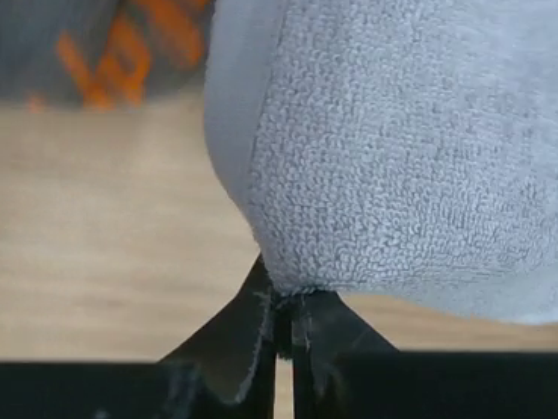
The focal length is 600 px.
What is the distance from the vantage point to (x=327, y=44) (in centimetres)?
13.7

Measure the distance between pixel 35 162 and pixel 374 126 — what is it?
0.20m

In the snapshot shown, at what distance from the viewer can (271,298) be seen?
10.8 centimetres

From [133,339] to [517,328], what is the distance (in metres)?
0.28

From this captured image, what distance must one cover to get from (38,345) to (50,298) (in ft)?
0.08

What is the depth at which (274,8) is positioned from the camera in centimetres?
13.3

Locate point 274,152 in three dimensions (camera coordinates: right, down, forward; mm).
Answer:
(-1, -13, 132)

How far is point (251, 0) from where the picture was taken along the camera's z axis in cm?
13.1

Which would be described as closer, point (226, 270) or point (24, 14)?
point (24, 14)

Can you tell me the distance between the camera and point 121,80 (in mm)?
279

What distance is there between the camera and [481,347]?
1.400ft

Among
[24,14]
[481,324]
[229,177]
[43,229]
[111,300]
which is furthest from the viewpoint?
[481,324]

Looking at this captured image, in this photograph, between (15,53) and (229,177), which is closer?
(229,177)

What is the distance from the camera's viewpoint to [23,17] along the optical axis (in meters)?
0.26

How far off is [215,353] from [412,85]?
3.67 inches

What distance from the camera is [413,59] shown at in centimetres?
14.8

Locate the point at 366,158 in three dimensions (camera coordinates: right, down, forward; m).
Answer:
(0.021, -0.012, 0.140)

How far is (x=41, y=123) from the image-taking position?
0.28 m

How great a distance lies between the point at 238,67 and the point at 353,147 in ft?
0.11

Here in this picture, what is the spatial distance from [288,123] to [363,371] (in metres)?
0.10

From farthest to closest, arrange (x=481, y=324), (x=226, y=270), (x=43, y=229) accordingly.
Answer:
(x=481, y=324)
(x=226, y=270)
(x=43, y=229)

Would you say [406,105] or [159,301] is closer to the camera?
[406,105]

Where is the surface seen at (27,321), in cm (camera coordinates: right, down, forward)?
(-12.4, 5.5, 29.9)
